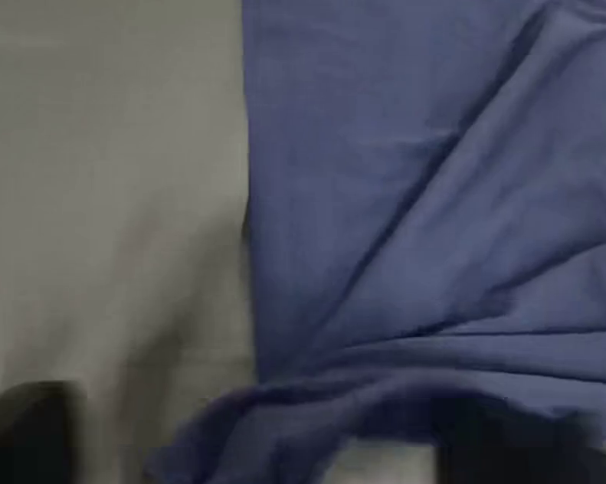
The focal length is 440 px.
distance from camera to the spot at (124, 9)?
Approximately 19.2 cm.
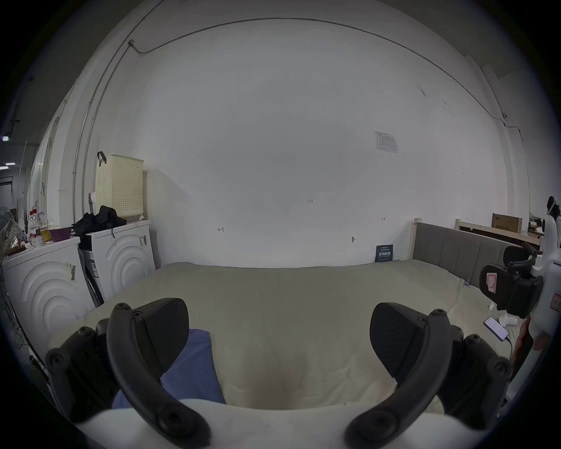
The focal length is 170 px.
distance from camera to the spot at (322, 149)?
Approximately 110.1 cm.
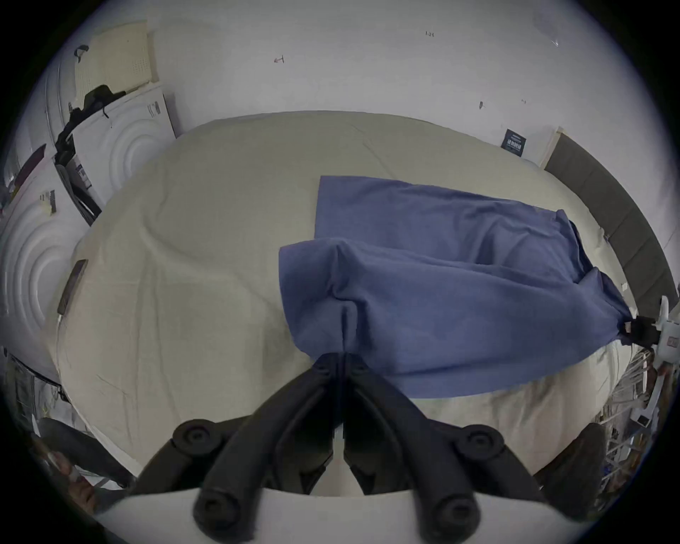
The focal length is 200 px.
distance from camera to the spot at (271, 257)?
Approximately 21.4 cm.
